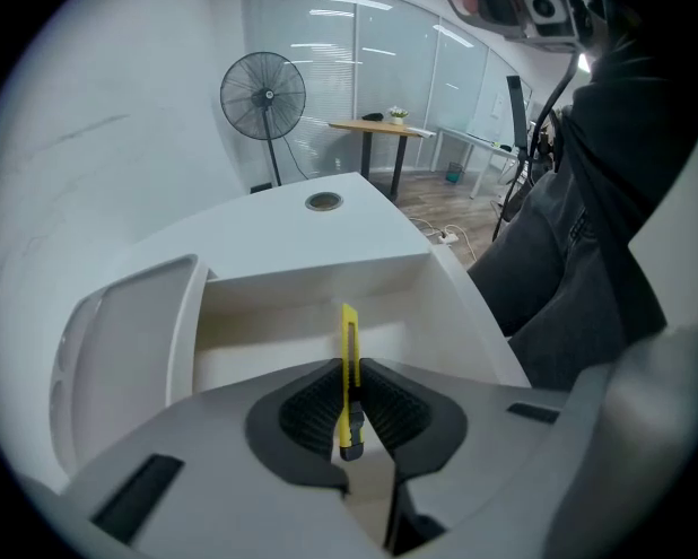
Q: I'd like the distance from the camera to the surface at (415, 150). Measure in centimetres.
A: ~216.4 centimetres
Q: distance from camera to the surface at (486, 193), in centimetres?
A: ~213.1 centimetres
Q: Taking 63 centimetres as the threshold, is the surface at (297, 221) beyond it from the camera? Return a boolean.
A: False
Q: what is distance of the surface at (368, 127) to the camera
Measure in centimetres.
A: ~108.1 centimetres
